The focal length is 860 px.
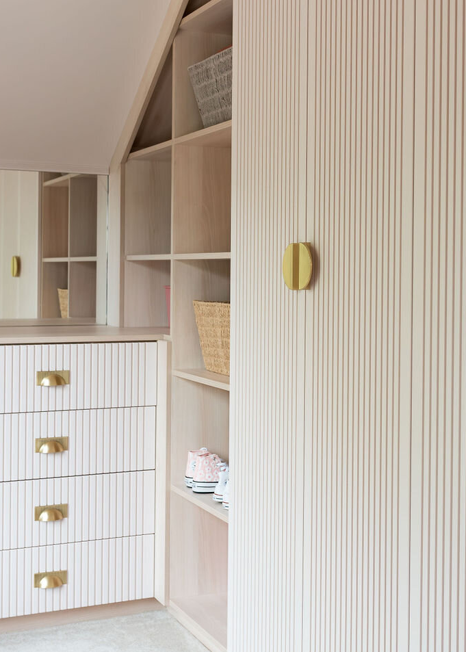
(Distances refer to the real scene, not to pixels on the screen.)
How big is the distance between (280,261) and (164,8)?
1076mm

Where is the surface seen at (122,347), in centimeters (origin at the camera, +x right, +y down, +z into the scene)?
(-33, 6, 256)

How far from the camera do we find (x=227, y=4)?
2.31m

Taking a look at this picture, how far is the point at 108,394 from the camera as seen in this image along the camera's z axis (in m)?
2.55

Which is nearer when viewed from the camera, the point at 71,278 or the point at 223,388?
the point at 223,388

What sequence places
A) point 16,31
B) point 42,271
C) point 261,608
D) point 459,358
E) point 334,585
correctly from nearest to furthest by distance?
point 459,358 → point 334,585 → point 261,608 → point 16,31 → point 42,271

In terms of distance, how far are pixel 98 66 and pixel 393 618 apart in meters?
1.90

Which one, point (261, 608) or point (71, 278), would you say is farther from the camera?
point (71, 278)

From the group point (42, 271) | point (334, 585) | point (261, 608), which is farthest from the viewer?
point (42, 271)

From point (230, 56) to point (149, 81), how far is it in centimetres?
45

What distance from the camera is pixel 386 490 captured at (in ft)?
5.06

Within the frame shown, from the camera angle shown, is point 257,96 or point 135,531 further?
point 135,531

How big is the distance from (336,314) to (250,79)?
2.23ft

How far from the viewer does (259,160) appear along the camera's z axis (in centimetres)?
199

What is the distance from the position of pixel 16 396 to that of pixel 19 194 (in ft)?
2.69

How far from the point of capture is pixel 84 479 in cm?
252

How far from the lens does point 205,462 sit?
250 centimetres

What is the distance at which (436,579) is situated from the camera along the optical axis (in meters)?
1.41

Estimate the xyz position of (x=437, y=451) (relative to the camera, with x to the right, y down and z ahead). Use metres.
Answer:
(0.34, 0.21, 1.40)

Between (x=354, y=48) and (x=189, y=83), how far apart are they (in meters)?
1.05

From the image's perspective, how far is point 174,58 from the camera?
8.45 feet

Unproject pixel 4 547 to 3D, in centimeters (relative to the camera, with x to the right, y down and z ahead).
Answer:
(-64, 62, 243)

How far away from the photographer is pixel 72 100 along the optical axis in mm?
2768
